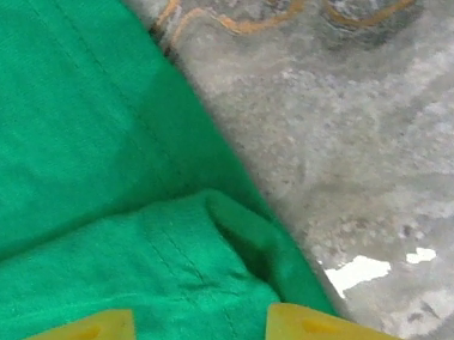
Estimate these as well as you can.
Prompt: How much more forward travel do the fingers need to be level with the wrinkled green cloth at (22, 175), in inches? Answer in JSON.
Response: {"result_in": 1.6}

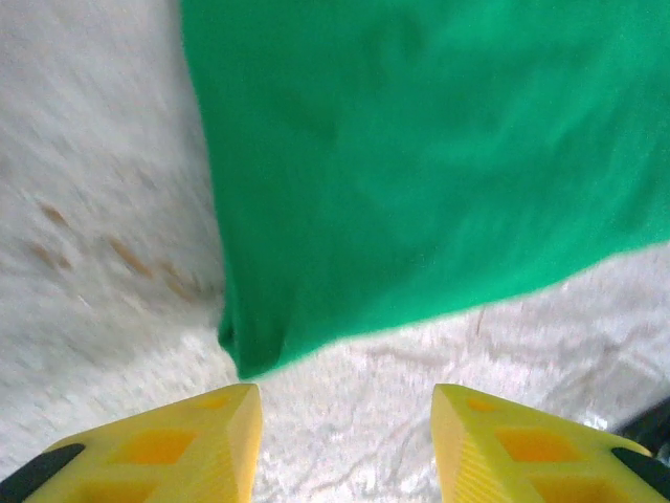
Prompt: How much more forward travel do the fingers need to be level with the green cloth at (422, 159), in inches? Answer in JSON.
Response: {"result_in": 1.5}

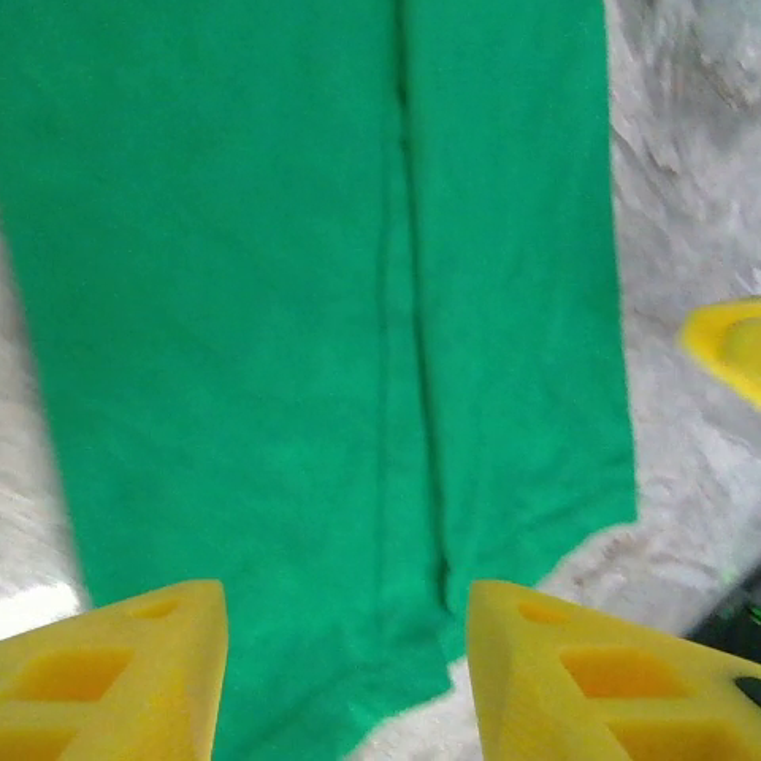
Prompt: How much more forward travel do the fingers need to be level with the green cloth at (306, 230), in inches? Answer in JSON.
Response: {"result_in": 3.8}

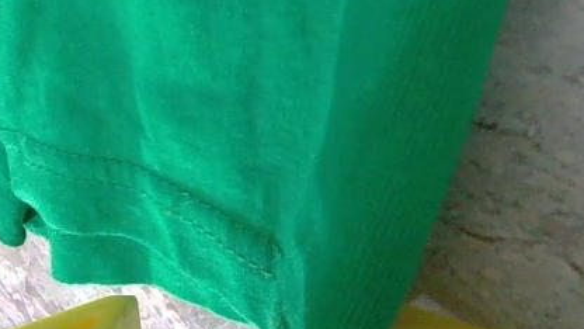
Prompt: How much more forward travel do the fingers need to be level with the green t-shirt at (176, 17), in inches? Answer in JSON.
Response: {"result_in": 1.2}

